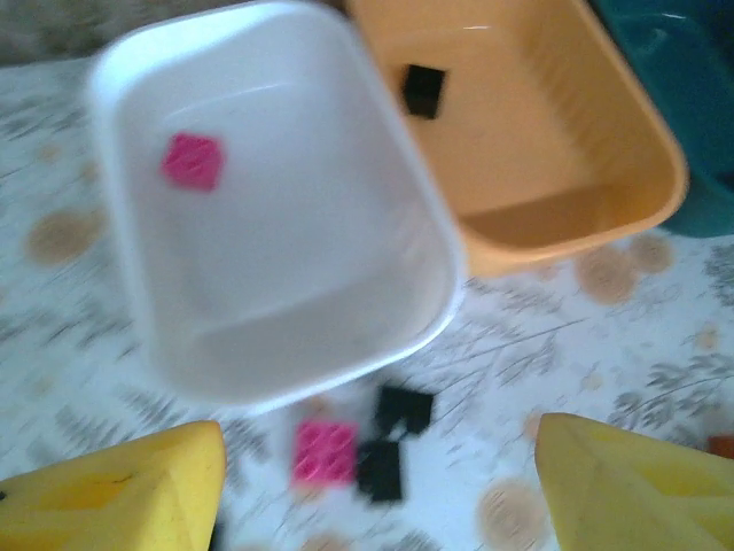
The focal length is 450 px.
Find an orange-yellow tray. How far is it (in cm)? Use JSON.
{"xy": [552, 154], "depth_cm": 33.9}
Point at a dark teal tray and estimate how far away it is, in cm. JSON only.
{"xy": [677, 43], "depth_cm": 39.8}
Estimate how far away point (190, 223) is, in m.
0.294
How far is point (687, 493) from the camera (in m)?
0.070
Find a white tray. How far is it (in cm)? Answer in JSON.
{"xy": [279, 286], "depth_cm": 28.4}
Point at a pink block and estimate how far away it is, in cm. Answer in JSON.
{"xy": [192, 163], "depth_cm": 28.1}
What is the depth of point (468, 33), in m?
0.374
